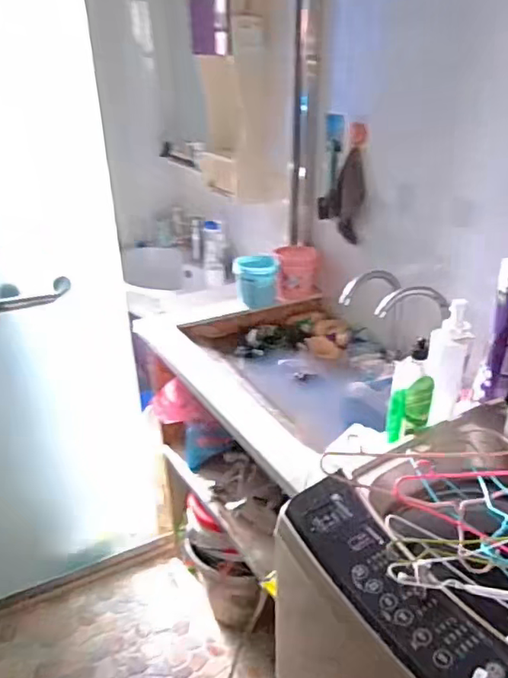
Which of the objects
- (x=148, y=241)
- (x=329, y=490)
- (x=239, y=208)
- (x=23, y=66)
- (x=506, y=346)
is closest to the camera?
(x=329, y=490)

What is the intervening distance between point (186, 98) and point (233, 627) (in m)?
1.989

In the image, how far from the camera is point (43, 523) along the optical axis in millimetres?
1956

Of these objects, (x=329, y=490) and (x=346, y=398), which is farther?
(x=346, y=398)

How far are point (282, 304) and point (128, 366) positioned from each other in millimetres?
555

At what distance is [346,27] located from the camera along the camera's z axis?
1.512 metres

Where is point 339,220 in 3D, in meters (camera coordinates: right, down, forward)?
(0.241, -0.321, 1.643)

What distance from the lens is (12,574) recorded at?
6.284ft

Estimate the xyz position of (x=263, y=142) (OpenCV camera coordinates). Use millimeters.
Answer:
(33, -569, 1789)

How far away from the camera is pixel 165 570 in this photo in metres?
1.765

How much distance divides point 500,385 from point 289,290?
734mm

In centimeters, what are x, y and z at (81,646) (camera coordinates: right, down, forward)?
(-52.3, 92.3, 159.4)

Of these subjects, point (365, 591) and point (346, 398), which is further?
point (346, 398)

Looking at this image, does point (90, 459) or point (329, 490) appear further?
point (90, 459)

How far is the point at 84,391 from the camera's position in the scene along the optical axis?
1852mm

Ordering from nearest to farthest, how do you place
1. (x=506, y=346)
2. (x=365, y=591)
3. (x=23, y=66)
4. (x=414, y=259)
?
(x=365, y=591) → (x=506, y=346) → (x=23, y=66) → (x=414, y=259)

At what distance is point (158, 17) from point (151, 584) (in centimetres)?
209.9

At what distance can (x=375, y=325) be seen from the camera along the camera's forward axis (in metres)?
1.635

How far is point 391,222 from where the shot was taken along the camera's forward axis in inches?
62.26

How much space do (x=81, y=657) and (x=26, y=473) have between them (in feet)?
2.072

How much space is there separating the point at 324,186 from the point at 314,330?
1.296 ft

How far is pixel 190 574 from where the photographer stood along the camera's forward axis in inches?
68.34

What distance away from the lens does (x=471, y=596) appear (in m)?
0.654
